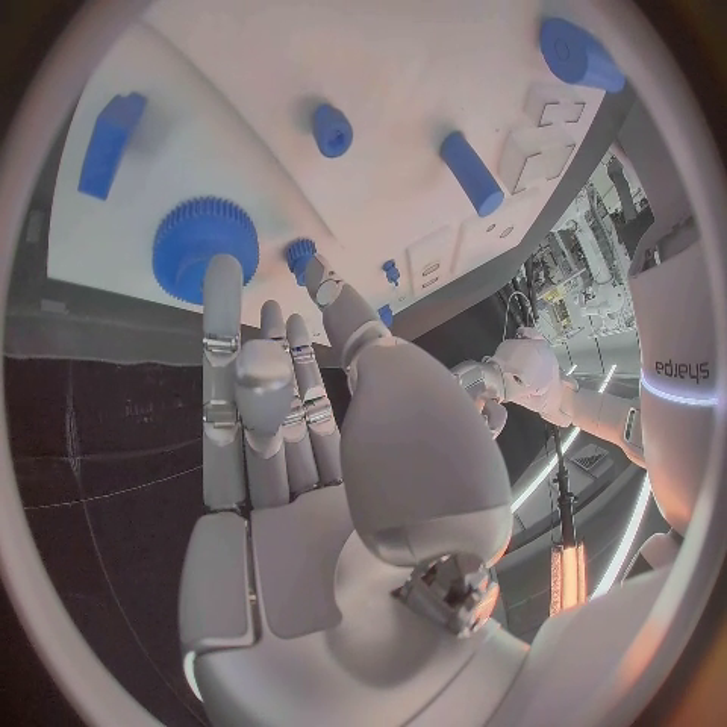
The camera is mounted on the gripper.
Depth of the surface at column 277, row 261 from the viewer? 5 inches.
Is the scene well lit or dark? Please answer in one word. Lit
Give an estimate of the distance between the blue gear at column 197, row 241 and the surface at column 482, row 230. Roughly 10 inches.
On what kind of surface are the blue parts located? A white panel or board
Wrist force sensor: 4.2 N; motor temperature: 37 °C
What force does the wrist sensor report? The wrist force sensor reports 4.2 N.
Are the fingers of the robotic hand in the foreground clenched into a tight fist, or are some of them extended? Some of the fingers are extended rather than clenched into a fist.
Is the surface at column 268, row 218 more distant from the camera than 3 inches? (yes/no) Yes
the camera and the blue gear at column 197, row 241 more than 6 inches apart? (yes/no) No
